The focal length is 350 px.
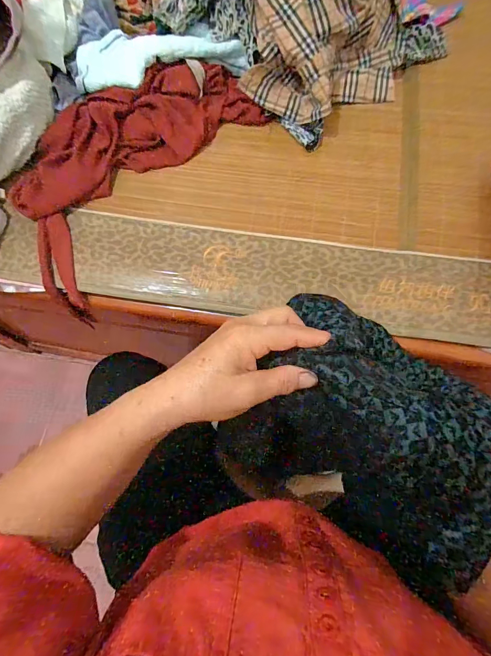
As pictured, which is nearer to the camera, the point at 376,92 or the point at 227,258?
the point at 227,258

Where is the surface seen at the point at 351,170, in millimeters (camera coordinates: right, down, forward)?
(172, -256, 564)

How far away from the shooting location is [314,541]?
31.7cm

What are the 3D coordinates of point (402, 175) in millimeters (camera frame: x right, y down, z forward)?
(251, -245, 557)

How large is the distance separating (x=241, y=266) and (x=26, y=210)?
340 mm

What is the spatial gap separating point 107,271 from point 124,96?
305 mm

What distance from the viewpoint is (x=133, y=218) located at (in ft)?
1.826

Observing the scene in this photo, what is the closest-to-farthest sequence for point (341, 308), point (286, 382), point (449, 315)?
point (286, 382)
point (341, 308)
point (449, 315)

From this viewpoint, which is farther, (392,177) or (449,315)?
(392,177)

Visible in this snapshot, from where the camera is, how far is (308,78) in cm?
53.3

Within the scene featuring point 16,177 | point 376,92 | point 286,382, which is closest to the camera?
point 286,382

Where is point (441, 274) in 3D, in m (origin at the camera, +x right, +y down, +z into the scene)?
(0.288, -0.078, 0.513)

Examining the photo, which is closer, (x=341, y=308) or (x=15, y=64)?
(x=341, y=308)

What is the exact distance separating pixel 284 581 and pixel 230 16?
0.792 m

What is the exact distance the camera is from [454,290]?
502 millimetres

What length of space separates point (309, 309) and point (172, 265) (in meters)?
0.260

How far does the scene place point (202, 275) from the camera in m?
0.523

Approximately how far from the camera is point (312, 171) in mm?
571

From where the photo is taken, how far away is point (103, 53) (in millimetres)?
601

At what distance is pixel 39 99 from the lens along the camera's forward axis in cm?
54.8

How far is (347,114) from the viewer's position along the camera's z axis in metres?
0.611

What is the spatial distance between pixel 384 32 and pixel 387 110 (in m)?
0.122
